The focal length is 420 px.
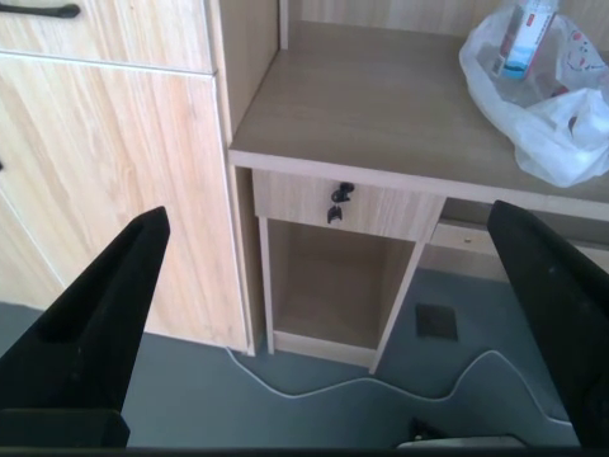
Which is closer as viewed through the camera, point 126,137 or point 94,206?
point 126,137

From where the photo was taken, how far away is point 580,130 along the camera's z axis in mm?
480

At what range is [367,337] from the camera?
92.1 cm

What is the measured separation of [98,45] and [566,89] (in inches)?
23.70

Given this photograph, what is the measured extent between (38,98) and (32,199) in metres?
0.213

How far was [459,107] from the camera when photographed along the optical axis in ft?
2.072

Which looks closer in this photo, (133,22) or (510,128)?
(133,22)

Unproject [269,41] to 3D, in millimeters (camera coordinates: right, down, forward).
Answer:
(-55, -290, 653)

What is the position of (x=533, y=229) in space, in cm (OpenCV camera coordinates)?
(6.1, 0.0, 11.4)

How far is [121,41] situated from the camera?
457 millimetres

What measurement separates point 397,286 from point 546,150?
33.0 centimetres

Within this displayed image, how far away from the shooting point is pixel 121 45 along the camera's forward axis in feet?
1.507

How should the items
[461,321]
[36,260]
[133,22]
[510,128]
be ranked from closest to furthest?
1. [133,22]
2. [510,128]
3. [36,260]
4. [461,321]

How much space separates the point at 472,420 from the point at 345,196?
26.27 inches

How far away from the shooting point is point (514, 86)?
23.37 inches

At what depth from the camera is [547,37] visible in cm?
63.3

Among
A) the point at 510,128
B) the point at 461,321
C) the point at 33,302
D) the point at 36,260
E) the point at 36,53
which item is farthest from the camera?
the point at 461,321

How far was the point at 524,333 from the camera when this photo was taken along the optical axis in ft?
3.476

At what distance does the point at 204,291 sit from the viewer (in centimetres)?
77.6

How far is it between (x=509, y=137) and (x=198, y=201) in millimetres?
445

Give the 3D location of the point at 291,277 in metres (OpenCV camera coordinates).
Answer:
(-0.033, 0.116, 0.988)

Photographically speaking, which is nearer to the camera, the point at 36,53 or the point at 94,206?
the point at 36,53

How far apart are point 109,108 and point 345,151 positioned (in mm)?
304
